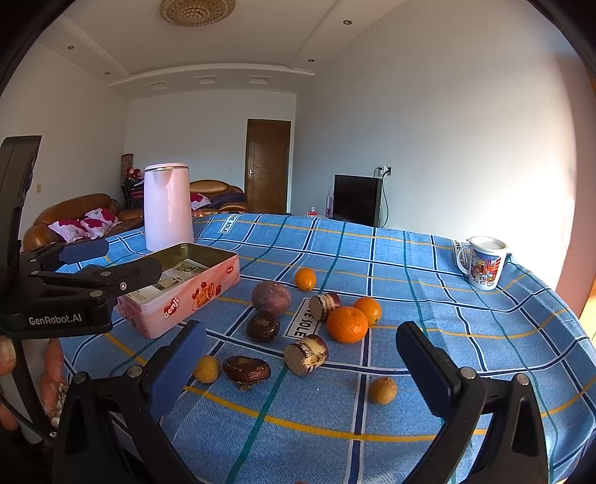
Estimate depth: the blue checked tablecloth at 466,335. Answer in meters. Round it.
0.24

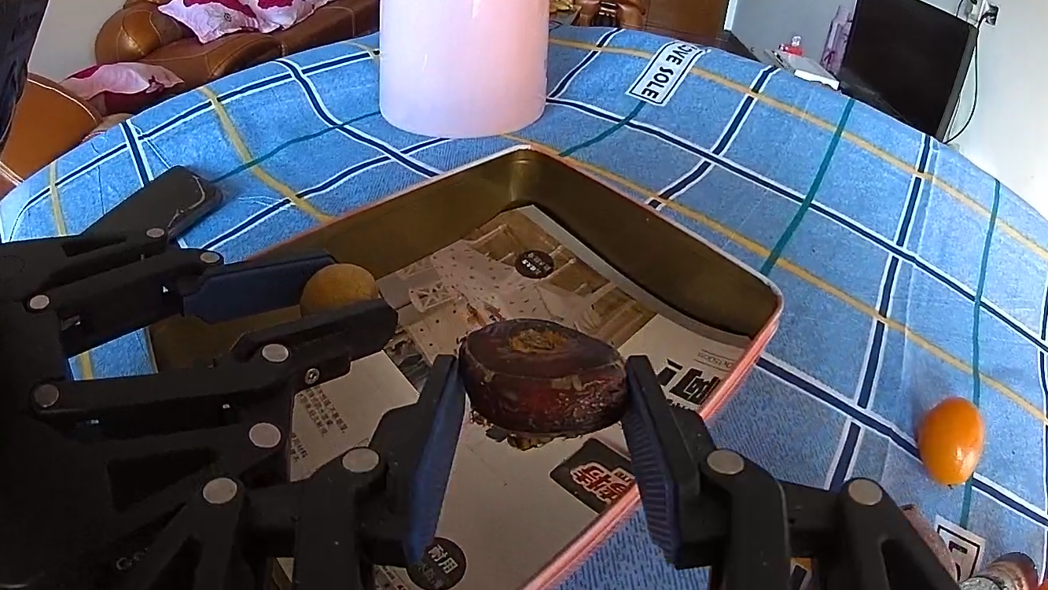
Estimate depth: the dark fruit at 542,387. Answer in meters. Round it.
0.10

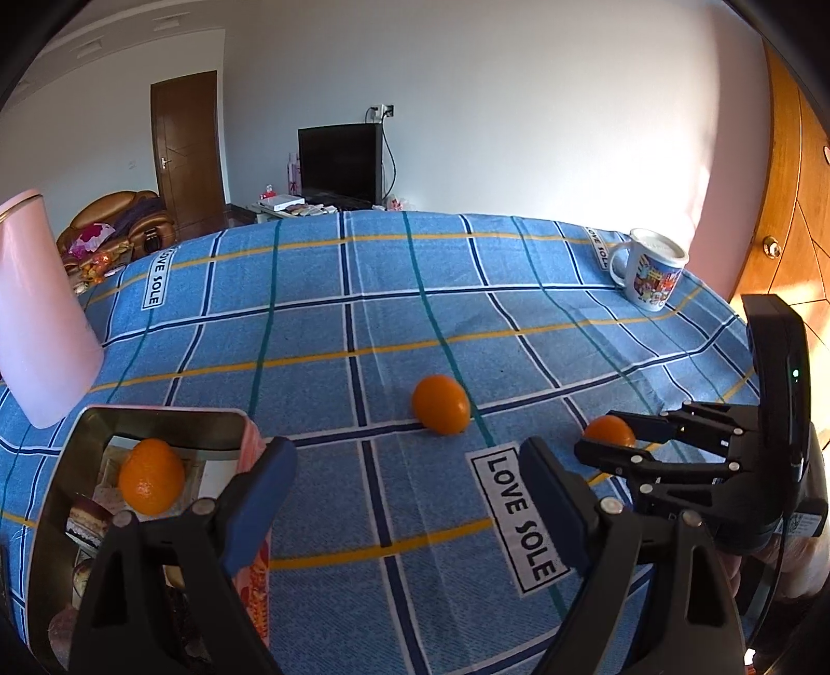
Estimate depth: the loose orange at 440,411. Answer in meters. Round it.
0.19

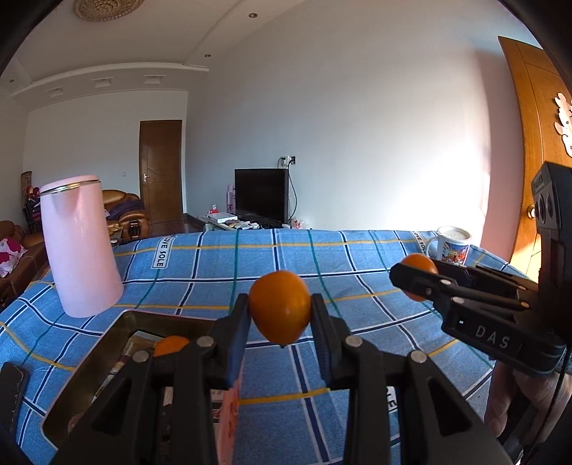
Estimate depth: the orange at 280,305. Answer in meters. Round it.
0.10

